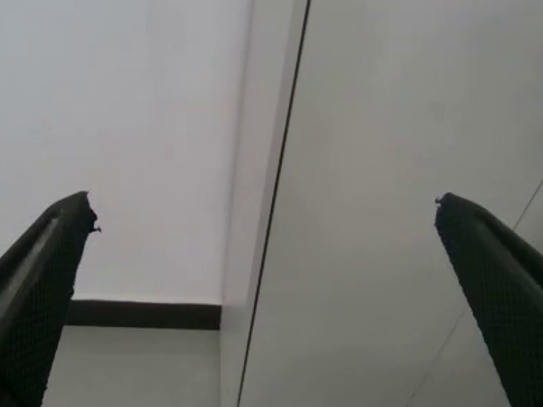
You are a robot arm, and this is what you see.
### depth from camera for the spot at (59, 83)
Around 64.8 centimeters.

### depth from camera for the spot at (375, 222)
Around 48.8 centimeters.

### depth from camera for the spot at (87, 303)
Around 87.3 centimeters.

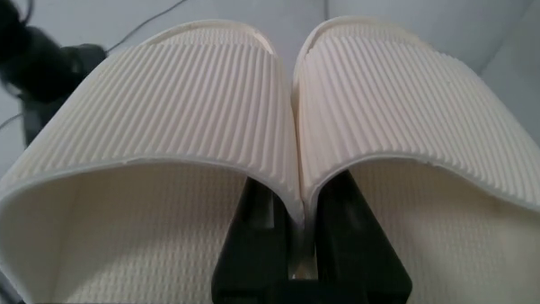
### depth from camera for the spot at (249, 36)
Around 16.1 centimeters.

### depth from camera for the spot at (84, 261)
Around 11.9 centimeters.

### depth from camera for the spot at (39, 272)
Around 11.3 centimeters.

